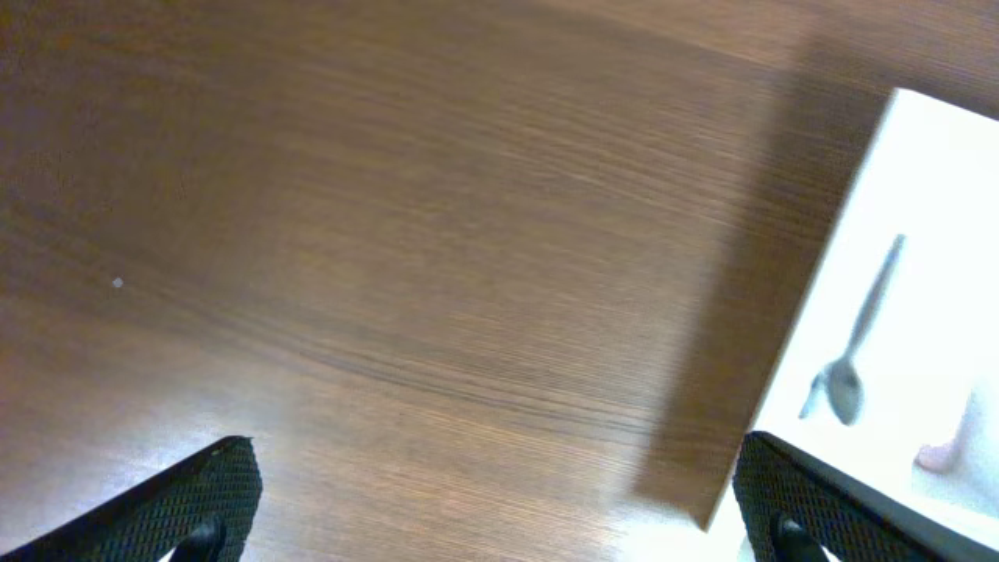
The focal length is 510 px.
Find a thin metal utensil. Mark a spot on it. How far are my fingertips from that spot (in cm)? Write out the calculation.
Where the fingertips would meet: at (496, 462), depth ~ 9.5 cm
Thin metal utensil: at (837, 380), depth ~ 34.3 cm
Ahead = object depth - fingertip depth = 34.3 - 9.5 = 24.8 cm
Right of the fingertips ~ 23.0 cm
Down from the fingertips ~ 3.3 cm
Straight-line distance = sqrt(ahead**2 + right**2 + down**2) = sqrt(24.8**2 + 23.0**2 + 3.3**2) = 34.0 cm
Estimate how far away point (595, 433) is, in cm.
35.5
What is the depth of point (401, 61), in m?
0.32
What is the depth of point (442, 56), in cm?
32.2
